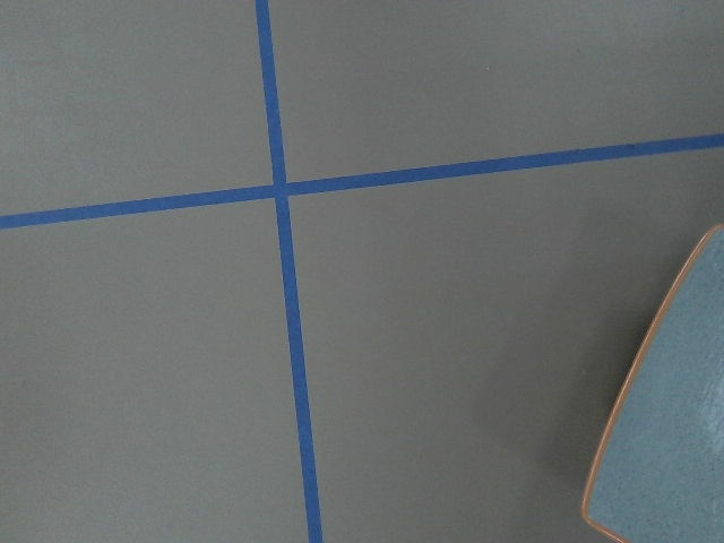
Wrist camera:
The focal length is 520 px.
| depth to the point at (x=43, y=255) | 40.1 centimetres |
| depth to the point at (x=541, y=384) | 38.7 centimetres |
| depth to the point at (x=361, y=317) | 39.3 centimetres |
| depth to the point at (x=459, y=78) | 40.1 centimetres |
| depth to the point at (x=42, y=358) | 39.7 centimetres |
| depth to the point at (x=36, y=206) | 40.4 centimetres |
